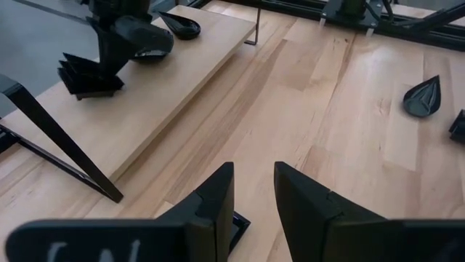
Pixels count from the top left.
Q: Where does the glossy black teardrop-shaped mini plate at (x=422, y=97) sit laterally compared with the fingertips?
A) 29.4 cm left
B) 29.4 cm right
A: B)
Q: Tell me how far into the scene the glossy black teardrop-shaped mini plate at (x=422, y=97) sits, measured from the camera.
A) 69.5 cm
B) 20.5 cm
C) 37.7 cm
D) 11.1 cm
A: C)
